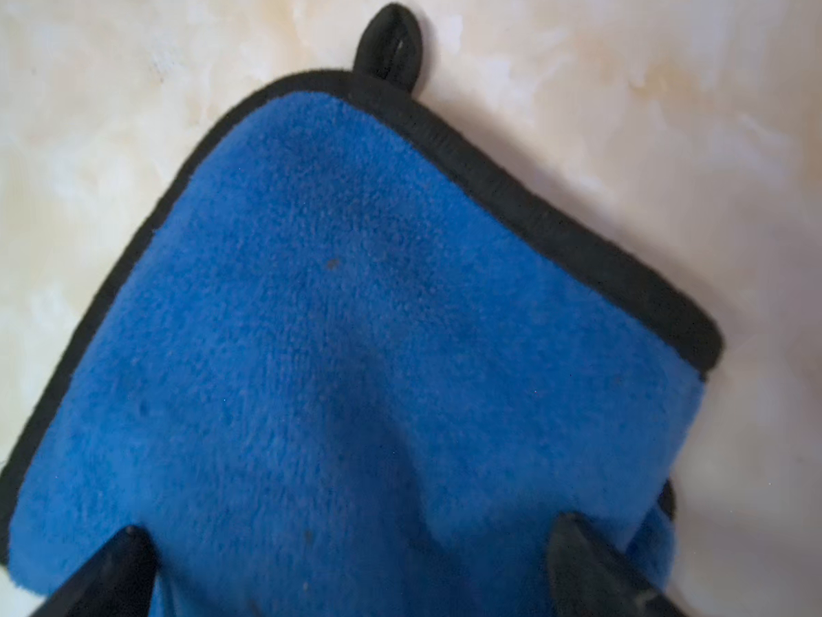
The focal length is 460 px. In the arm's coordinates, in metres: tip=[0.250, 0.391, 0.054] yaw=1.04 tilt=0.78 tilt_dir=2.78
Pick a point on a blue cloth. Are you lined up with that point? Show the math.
Blue cloth: pixel (344, 336)
Going straight down, the gripper lands at: (347, 554)
Offset right in the picture ≈ 0.000 m
Offset up in the picture ≈ 0.042 m
Picture right, in the arm's axes = (cos(yaw), sin(yaw)) = (cos(1.04), sin(1.04)) = (0.506, 0.862)
Picture up, in the arm's axes = (-sin(yaw), cos(yaw)) = (-0.862, 0.506)
Move = offset right * picture right + offset up * picture up = 0.000 * (0.506, 0.862) + 0.042 * (-0.862, 0.506) = (-0.036, 0.021) m
New position = tip + move = (0.250, 0.391) + (-0.036, 0.021) = (0.214, 0.412) m
Distance to move = sqrt((-0.036)^2 + 0.021^2) = 0.042 m
Lined up (within 0.02 m)? 0.042 >= 0.02, so no
